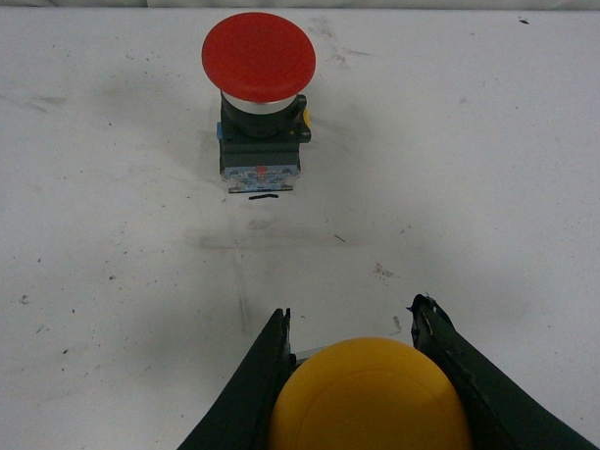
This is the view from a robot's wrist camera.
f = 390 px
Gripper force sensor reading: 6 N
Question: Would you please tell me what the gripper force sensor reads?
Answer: It reads 6 N.

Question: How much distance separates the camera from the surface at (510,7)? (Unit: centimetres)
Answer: That's 26.6 cm.

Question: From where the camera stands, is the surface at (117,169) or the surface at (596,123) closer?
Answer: Pretty sure it's the surface at (117,169).

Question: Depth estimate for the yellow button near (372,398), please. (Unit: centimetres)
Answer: 6.8 cm.

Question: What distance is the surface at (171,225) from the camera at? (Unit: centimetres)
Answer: Roughly 18.4 cm from the viewpoint.

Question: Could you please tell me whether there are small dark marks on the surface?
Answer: Yes, there are small dark marks on the surface.

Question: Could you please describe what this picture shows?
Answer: A red mushroom-style push button with a dark body rests on a pale surface, while a rounded orange-yellow object sits between two black gripper fingers in the foreground.

